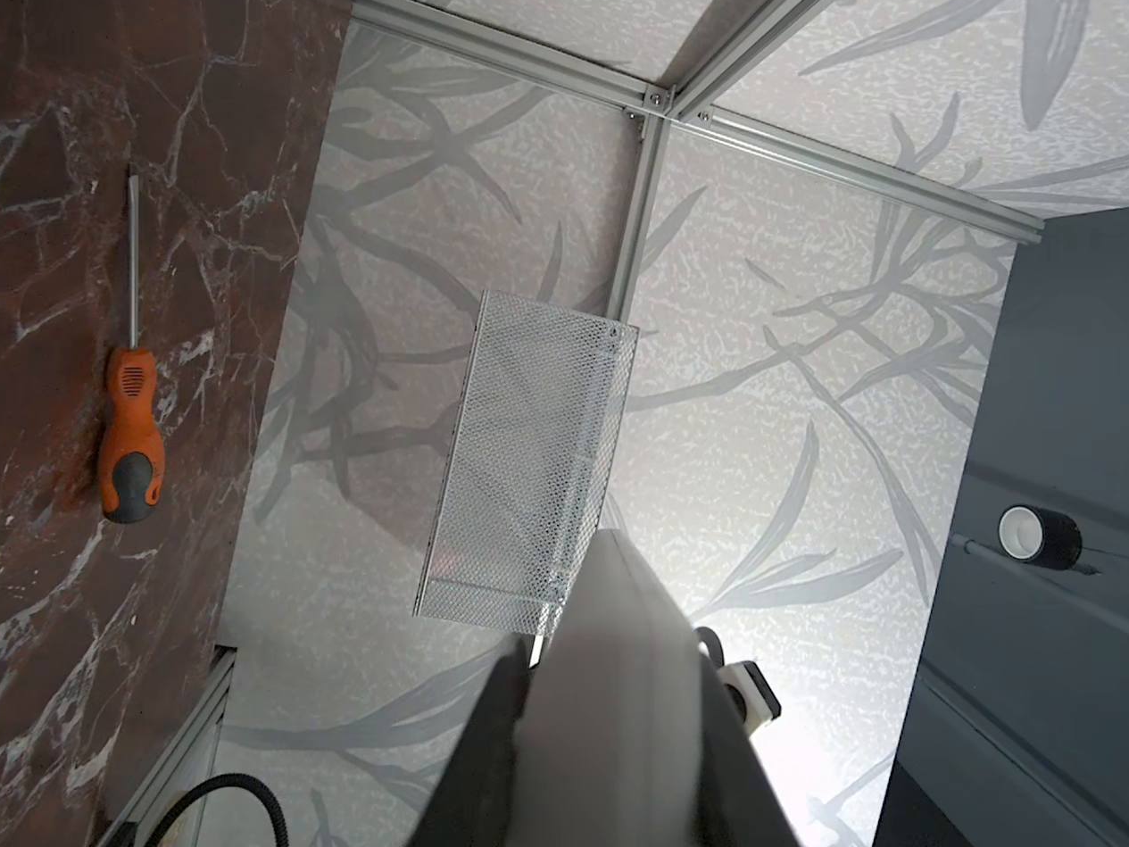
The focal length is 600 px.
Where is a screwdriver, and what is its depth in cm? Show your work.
Pixel: (133, 449)
Endpoints: (131, 173), (131, 522)
Size in the image = 522 − 173 = 349 px
Actual size ≈ 19.2 cm
Distance = focal length × actual size ÷ size in the image = 600 × 19.2 ÷ 349 = 33.0 cm
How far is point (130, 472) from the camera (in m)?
0.353
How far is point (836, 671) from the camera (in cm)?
87.7
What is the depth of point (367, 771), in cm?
76.1
